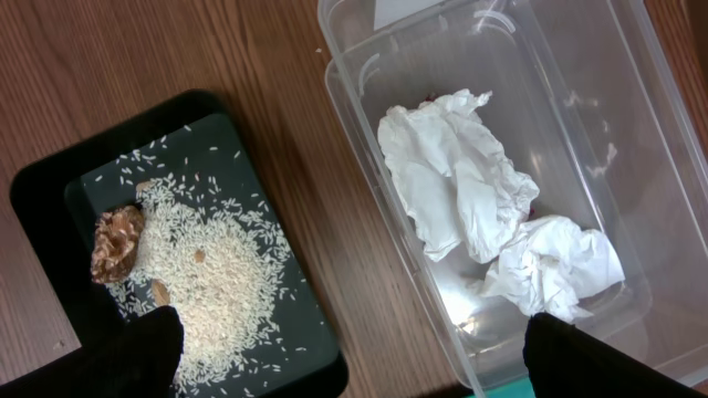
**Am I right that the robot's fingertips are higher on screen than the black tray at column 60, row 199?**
Nope

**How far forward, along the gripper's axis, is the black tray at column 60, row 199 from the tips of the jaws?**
8.2 inches

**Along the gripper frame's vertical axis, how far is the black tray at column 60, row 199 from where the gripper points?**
Down: 2.5 inches

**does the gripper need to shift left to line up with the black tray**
Yep

